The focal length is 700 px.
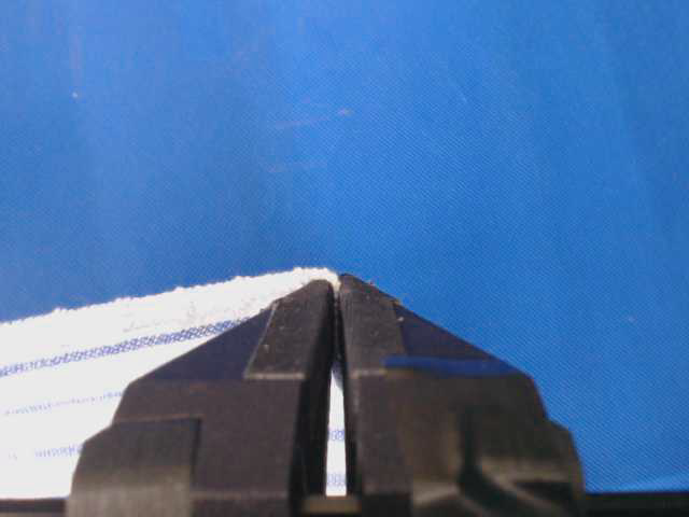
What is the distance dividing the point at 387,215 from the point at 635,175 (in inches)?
4.21

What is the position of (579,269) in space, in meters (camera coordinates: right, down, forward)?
(0.094, 0.000, 0.274)

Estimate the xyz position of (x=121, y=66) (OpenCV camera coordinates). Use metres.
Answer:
(-0.082, -0.075, 0.260)

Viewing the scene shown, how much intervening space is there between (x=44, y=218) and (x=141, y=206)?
3.3 centimetres

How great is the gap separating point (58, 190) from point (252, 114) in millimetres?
75

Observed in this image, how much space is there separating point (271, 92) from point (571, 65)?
4.94 inches

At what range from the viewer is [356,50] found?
277mm

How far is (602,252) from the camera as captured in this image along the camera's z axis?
277mm

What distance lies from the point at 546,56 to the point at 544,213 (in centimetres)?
6.8

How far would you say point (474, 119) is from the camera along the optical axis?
0.279m

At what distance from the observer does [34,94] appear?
0.253 metres

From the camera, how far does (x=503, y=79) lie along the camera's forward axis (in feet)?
0.934

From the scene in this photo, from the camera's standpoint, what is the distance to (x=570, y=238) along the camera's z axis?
27.6cm

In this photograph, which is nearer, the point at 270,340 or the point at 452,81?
the point at 270,340

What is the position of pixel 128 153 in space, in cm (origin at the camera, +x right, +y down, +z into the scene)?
(-7.7, -4.2, 25.4)

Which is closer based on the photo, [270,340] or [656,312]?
[270,340]

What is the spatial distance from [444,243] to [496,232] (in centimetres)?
2.2

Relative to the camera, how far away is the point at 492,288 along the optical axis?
267 mm

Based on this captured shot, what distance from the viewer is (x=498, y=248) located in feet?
0.887

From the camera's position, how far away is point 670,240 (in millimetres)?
283

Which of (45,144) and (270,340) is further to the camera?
(45,144)
